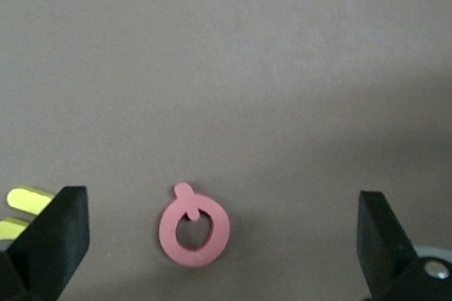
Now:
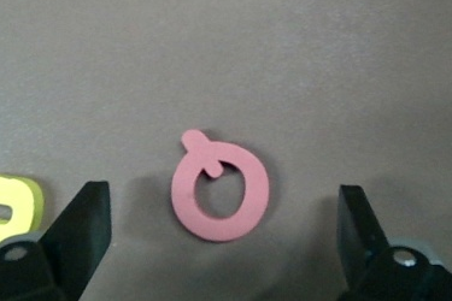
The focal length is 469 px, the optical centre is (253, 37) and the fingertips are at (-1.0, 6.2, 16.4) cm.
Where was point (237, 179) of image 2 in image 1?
[207, 224]
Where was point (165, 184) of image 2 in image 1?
[155, 219]
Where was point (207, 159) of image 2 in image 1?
[190, 206]
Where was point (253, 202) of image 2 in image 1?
[217, 242]
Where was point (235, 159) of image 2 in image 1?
[209, 209]
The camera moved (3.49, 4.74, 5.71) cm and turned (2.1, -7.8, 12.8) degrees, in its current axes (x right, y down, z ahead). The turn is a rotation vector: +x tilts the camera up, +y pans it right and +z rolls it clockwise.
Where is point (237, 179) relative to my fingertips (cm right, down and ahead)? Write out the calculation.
Same point in image 1: (207, 224)
Lens distortion: small
Without the rotation = (207, 224) rotated by (-2.1, 7.8, -12.8) degrees = (316, 243)
Parallax in x = 316 − 237 = 79 px
Pixels from centre = 316 − 253 = 63 px
Depth = (focal length × move right − pixels from centre × move ahead) ÷ parallax = (469 × 3.49 − 63 × 5.71) ÷ 79 = (1636.81 − 359.73) ÷ 79 = 1277.08 ÷ 79 = 16.2 cm
Right of the camera = (x − centre x) × depth ÷ focal length = (237 − 253) × 16.2 ÷ 469 = -0.6 cm
Down from the camera = (y − centre y) × depth ÷ focal length = (179 − 37) × 16.2 ÷ 469 = 4.9 cm
From the fingertips = (right, down, depth) − fingertips = (-0.6, 4.9, 16.2) − (-1.0, 6.2, 16.4) = (0.4, -1.3, -0.2) cm
Between the fingers? maybe
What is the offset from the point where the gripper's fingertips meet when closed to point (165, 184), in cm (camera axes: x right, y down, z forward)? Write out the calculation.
Same point in image 1: (155, 219)
Lens distortion: small
Without the rotation = (155, 219) rotated by (-2.1, 7.8, -12.8) degrees = (263, 247)
Parallax in x = 263 − 165 = 98 px
Pixels from centre = 263 − 253 = 10 px
Depth = (focal length × move right − pixels from centre × move ahead) ÷ parallax = (469 × 3.49 − 10 × 5.71) ÷ 98 = (1636.81 − 57.1) ÷ 98 = 1579.71 ÷ 98 = 16.1 cm
Right of the camera = (x − centre x) × depth ÷ focal length = (165 − 253) × 16.1 ÷ 469 = -3.0 cm
Down from the camera = (y − centre y) × depth ÷ focal length = (184 − 37) × 16.1 ÷ 469 = 5.0 cm
From the fingertips = (right, down, depth) − fingertips = (-3.0, 5.0, 16.1) − (-1.0, 6.2, 16.4) = (-2.0, -1.2, -0.3) cm
Between the fingers? maybe
